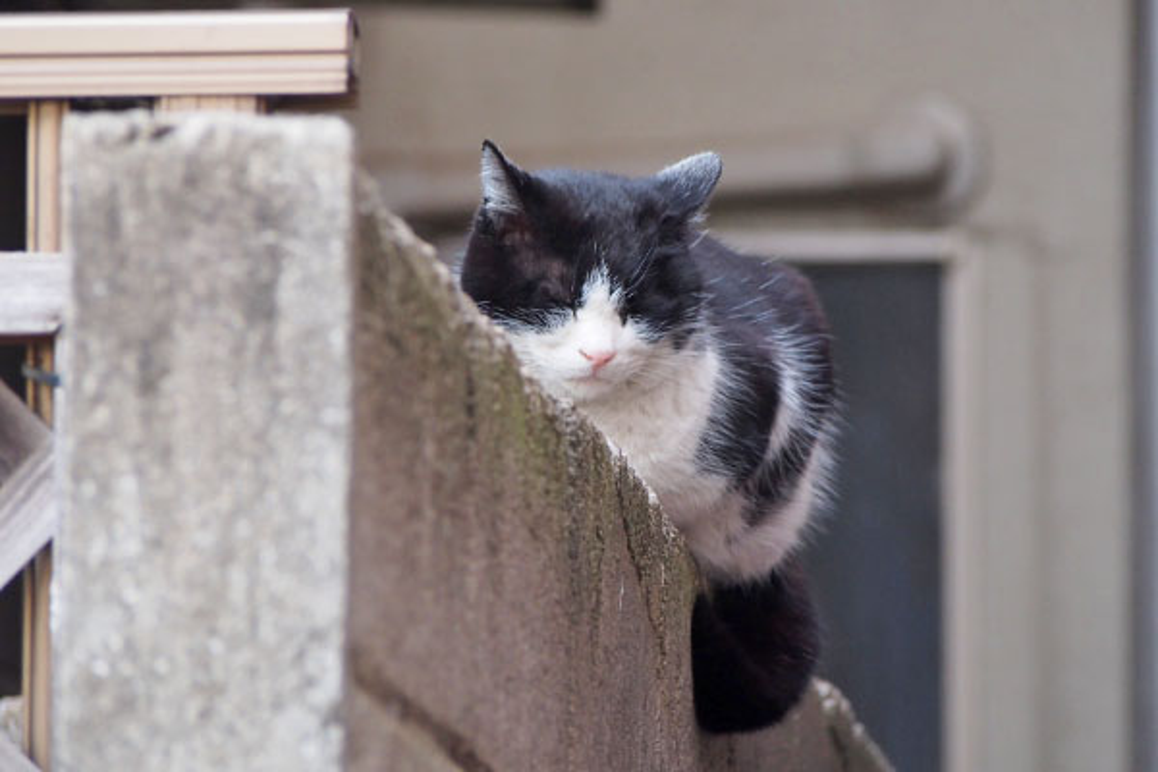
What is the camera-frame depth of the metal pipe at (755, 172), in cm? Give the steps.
Edge pixels: (377, 176), (983, 172)
Actual size parallel to the image plane ≈ 36.2 cm
Size in the image = √((983 − 377)² + (176 − 172)²) = 606 px
Focal length ≈ 10320 px
Distance from the camera = focal length × actual size / size in the image = 10320 × 36.2 / 606 = 616.5 cm
